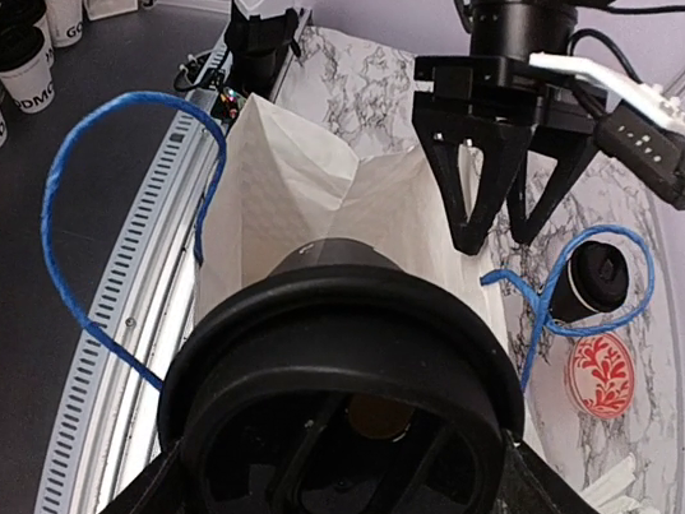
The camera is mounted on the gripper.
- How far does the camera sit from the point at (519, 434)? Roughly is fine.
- Approx. 9 centimetres.
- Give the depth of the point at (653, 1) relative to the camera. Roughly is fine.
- Approx. 55 centimetres.
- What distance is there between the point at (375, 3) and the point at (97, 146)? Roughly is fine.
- Approx. 52 centimetres.
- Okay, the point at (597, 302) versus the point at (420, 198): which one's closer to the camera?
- The point at (420, 198).
